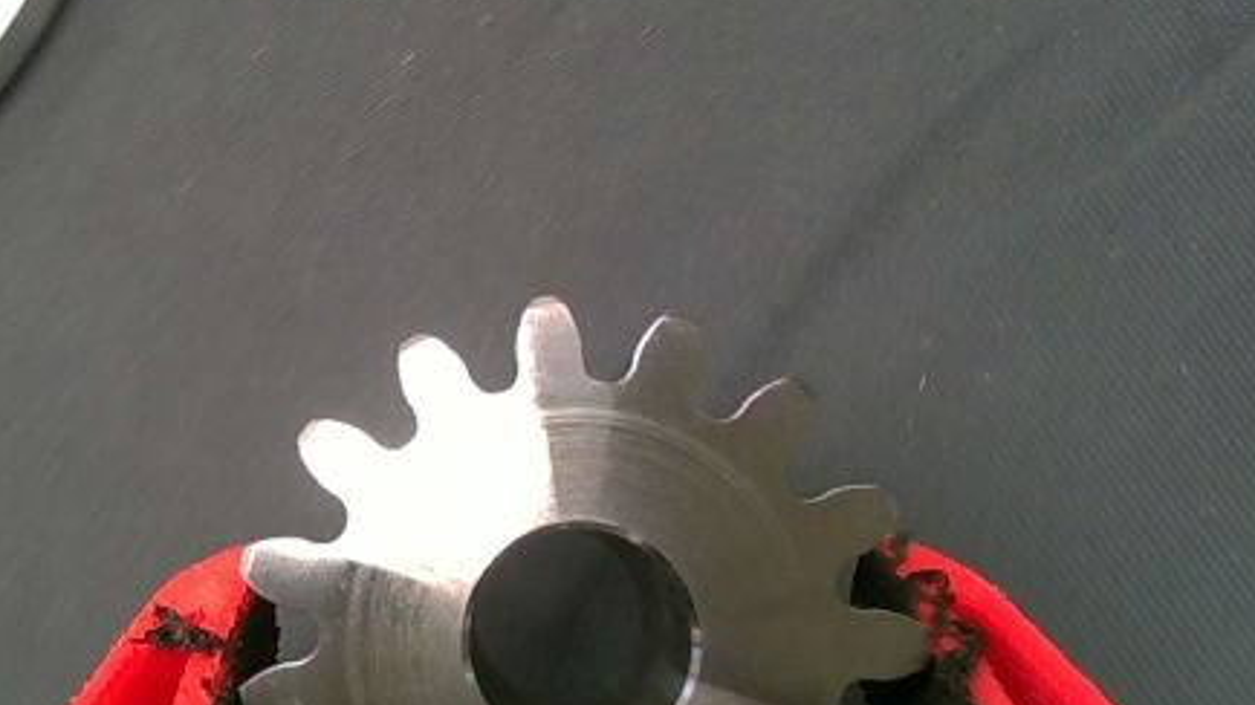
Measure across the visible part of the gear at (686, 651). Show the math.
Physical size ≈ 4.2 cm
Opposite edges: (320, 644), (924, 656)
Size in pixels = √((924 − 320)² + (656 − 644)²) = 604 px
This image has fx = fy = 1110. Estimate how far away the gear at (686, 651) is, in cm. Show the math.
Distance = focal length × physical size / size in pixels = 1110 × 4.2 / 604 = 7.7 cm
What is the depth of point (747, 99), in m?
0.148
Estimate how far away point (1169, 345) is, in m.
0.140
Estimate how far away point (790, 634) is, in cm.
7.6
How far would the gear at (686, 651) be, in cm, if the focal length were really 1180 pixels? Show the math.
Distance = focal length × physical size / size in pixels = 1180 × 4.2 / 604 = 8.2 cm
